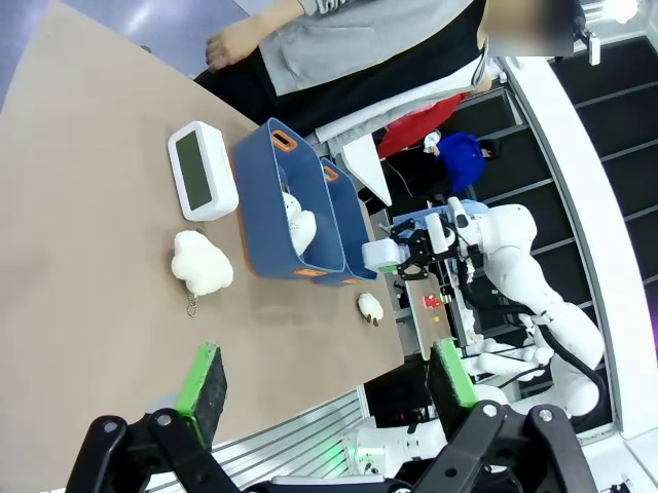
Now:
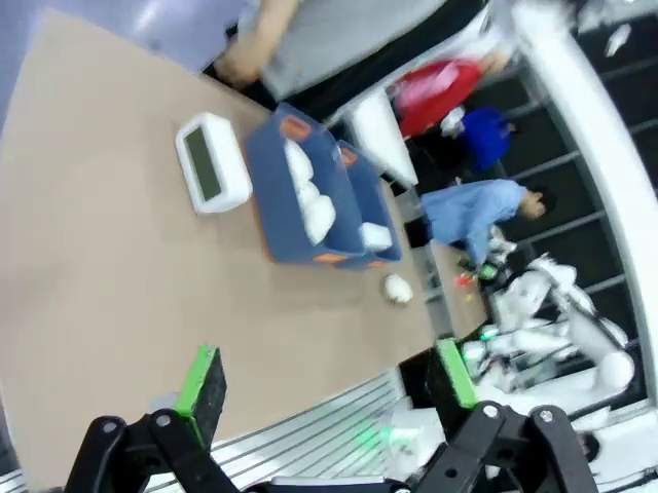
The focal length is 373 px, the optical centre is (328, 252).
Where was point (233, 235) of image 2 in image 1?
[218, 245]
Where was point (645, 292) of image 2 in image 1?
[611, 318]
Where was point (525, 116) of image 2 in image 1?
[503, 140]
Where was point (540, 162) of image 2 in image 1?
[512, 189]
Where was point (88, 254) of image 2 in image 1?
[77, 253]
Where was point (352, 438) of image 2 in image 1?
[322, 452]
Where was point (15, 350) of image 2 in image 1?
[0, 348]
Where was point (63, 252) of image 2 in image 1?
[52, 249]
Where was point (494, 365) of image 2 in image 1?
hidden
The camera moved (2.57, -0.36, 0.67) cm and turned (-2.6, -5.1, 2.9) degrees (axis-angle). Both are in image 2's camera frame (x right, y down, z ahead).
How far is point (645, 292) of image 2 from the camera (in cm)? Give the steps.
Same point in image 1: (611, 318)
Lens distortion: too large to triangulate
Depth by eye ≈ 315.3 cm
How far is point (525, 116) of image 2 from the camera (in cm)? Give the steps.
Same point in image 1: (503, 140)
Lens distortion: too large to triangulate
Depth by eye ≈ 443.7 cm
